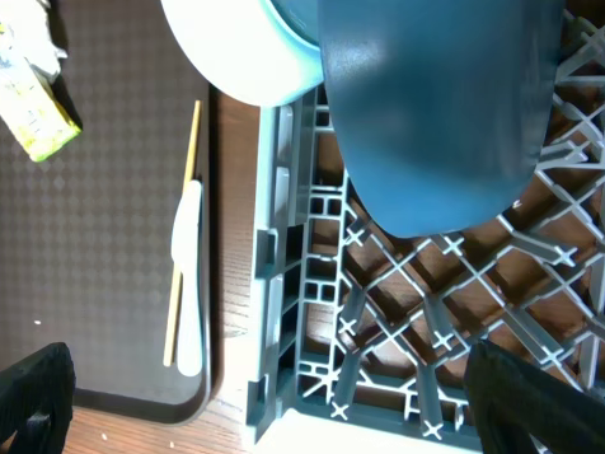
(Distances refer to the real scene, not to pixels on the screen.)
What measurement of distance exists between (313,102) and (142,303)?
23.8cm

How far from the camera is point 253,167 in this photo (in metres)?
0.343

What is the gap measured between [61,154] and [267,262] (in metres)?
0.263

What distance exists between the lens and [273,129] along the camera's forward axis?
0.242 meters

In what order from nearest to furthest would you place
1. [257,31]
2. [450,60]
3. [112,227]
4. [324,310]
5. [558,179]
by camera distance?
[450,60] < [257,31] < [558,179] < [324,310] < [112,227]

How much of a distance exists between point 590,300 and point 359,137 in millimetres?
247

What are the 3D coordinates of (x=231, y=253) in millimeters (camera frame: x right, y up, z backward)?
(-62, -23, -355)

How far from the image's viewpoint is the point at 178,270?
1.199 feet

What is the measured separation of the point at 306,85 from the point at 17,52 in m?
0.305

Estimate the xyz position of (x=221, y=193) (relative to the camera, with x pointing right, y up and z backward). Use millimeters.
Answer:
(-70, 28, -351)

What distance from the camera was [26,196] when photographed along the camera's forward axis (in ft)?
1.304

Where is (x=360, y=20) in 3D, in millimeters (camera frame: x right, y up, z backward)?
(17, 60, -122)

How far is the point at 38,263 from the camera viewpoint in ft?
1.315

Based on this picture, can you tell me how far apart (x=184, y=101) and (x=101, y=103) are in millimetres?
88

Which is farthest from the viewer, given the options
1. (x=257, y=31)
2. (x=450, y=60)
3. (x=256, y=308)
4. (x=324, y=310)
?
(x=324, y=310)

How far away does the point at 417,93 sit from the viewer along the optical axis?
0.425ft

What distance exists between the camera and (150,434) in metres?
0.390

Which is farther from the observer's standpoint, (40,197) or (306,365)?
(40,197)

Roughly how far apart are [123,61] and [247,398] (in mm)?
305

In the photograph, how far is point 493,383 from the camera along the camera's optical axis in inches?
3.31

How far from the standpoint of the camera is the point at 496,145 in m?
0.150

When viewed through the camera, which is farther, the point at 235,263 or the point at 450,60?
the point at 235,263

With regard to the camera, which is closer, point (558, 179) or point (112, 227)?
point (558, 179)
